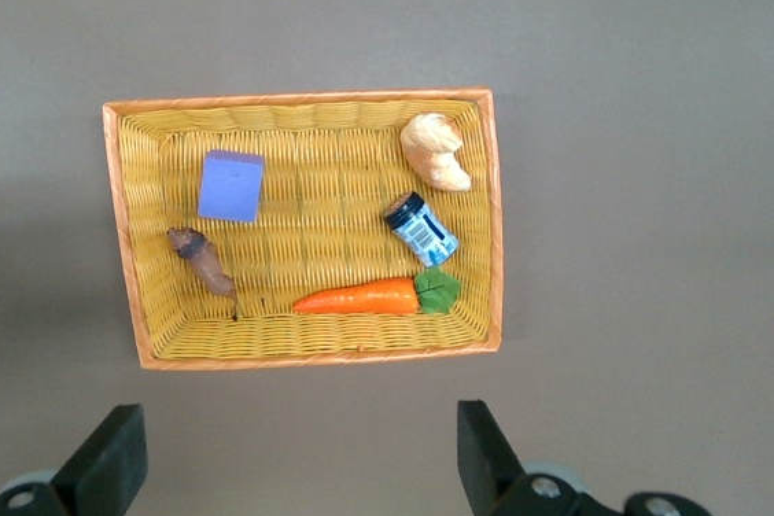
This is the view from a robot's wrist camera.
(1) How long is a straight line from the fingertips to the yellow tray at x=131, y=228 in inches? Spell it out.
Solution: seventeen inches
